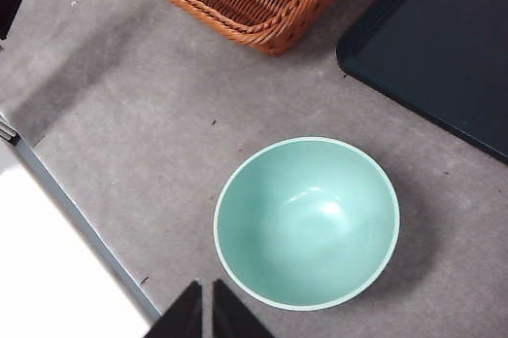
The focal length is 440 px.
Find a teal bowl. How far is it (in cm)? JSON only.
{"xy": [308, 215], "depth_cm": 34.0}
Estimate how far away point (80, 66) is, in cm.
51.5
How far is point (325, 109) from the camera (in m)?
0.372
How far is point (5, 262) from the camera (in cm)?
43.9
